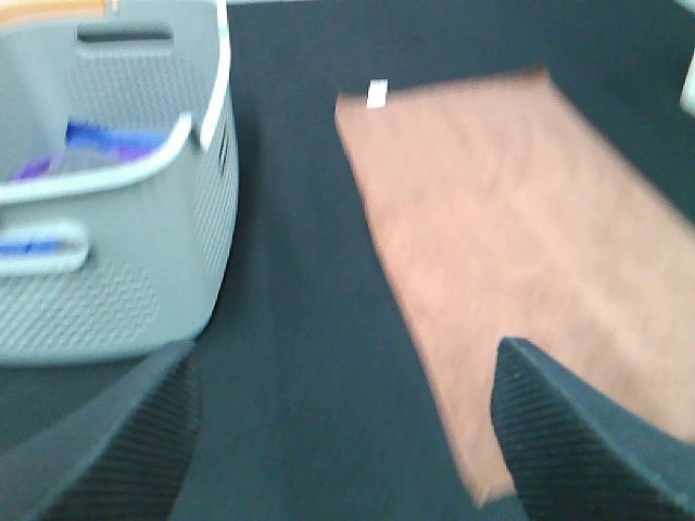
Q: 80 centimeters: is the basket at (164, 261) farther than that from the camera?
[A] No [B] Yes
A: A
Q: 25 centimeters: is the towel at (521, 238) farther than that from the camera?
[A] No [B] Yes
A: B
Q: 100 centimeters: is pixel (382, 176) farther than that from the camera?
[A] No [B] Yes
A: A
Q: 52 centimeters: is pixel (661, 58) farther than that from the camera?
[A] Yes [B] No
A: A
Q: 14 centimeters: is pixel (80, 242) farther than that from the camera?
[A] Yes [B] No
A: A
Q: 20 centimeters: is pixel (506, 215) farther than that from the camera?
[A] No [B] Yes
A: B
